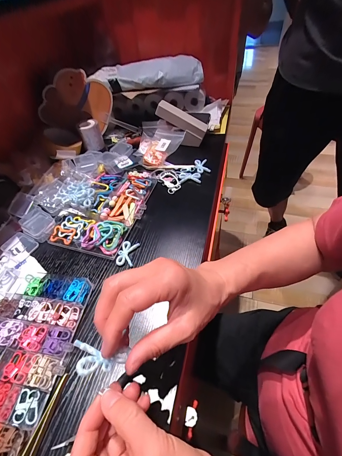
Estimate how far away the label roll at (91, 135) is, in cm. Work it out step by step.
Opposite edges: (87, 120), (98, 151)
Real span ~ 8.6 cm
Apparent span = sqrt((98 - 87)**2 + (151 - 120)**2) = 33 px
Focal length ~ 240 px
Distance from the camera = focal length * real span / apparent span = 240 * 8.6 / 33 = 62.5 cm
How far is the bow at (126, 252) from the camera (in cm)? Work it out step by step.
Opposite edges: (128, 241), (120, 266)
Real span ~ 4.5 cm
Apparent span = sqrt((128 - 120)**2 + (266 - 241)**2) = 26 px
Distance from the camera = focal length * real span / apparent span = 240 * 4.5 / 26 = 41.5 cm
